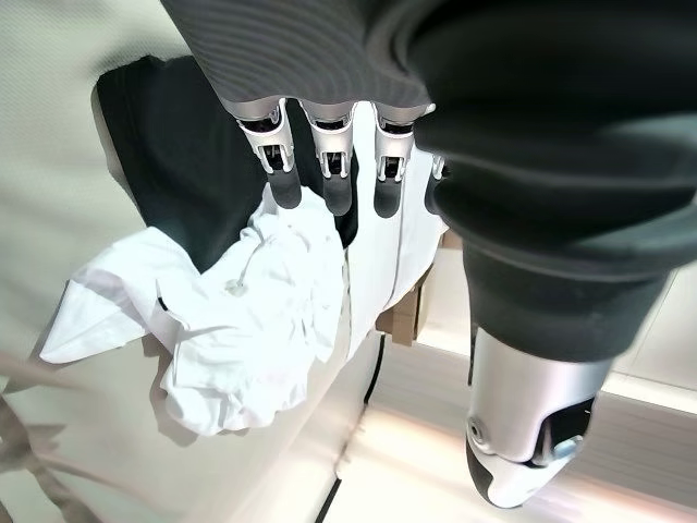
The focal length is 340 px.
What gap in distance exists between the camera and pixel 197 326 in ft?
1.15

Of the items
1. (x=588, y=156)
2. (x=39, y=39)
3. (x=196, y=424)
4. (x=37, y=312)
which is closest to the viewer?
(x=588, y=156)

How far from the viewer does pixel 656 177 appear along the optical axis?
4.5cm

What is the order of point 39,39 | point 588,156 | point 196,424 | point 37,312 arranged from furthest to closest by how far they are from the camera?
point 196,424
point 37,312
point 39,39
point 588,156

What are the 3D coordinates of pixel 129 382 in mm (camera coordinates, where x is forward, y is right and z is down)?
(348, -239, 98)

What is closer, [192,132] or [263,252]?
[192,132]

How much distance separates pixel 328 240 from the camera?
457 millimetres

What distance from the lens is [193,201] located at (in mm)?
324

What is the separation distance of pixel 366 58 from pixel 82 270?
0.34 m

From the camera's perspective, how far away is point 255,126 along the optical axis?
0.11 metres

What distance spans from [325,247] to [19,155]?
29.3cm

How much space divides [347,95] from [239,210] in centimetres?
30.5

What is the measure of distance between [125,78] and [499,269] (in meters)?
0.34

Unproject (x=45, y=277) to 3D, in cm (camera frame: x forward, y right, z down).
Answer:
(28.6, -27.0, -0.8)

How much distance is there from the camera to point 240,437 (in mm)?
475

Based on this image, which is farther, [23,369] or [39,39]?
[23,369]

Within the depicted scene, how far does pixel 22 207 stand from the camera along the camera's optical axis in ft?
0.85

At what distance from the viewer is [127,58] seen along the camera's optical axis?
263 mm

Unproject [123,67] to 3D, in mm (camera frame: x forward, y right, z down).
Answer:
(263, -188, -172)

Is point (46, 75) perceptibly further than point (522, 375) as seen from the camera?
Yes

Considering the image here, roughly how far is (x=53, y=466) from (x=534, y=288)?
0.55 meters

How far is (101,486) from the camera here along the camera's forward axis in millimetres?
403

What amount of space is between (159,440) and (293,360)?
0.18 meters
